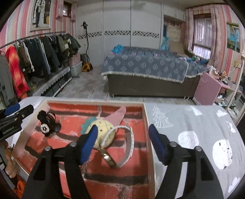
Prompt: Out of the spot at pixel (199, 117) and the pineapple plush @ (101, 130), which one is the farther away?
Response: The farther one is the spot at pixel (199, 117).

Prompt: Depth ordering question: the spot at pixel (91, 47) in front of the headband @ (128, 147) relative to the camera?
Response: no

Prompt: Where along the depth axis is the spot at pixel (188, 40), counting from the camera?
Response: That's 2.02 metres.

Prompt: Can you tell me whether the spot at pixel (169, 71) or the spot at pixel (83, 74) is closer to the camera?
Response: The spot at pixel (169, 71) is the nearer one.

